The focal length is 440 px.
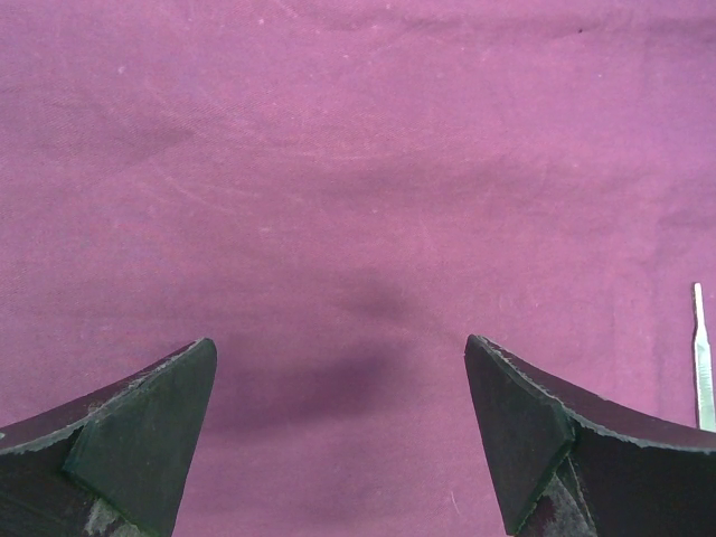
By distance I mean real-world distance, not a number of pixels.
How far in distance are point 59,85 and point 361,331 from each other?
14.7 cm

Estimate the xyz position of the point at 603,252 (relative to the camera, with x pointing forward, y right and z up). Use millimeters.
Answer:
(208, 115, 10)

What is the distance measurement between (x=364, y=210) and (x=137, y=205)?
0.088 metres

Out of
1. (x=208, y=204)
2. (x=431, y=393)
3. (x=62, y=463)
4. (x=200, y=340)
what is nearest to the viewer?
(x=62, y=463)

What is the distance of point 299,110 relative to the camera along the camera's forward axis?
17.5 centimetres

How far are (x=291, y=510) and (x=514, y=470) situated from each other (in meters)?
0.115

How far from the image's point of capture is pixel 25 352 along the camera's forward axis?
15.8 cm

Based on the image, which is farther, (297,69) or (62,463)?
(297,69)

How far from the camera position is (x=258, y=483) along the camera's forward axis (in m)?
0.179

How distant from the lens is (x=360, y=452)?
0.187 m

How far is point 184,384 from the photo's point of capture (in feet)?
0.394

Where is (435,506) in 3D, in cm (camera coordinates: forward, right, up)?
(19.6, 3.2, -10.6)

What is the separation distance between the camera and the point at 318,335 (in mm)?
181

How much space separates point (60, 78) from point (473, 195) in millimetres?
167

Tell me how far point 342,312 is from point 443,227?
0.057m

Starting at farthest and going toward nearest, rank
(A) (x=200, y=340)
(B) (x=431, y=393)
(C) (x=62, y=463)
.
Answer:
(B) (x=431, y=393), (A) (x=200, y=340), (C) (x=62, y=463)

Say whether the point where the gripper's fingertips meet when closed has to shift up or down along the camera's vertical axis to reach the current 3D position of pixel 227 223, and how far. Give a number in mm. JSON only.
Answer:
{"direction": "up", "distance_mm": 44}

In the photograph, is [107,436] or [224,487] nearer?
[107,436]

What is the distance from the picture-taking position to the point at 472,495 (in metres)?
0.200

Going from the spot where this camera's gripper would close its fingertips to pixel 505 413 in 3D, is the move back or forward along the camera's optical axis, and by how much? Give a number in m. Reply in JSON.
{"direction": "back", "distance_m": 0.038}

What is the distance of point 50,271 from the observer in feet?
0.522

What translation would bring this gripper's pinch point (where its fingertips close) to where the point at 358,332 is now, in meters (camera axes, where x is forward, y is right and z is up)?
(0.036, 0.005, -0.001)

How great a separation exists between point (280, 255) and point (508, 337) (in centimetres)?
10.9

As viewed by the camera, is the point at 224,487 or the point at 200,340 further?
the point at 224,487

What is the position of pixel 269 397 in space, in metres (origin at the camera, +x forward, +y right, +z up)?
(0.178, -0.039, -0.051)

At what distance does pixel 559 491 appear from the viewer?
8.1 cm

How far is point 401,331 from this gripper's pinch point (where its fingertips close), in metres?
0.047
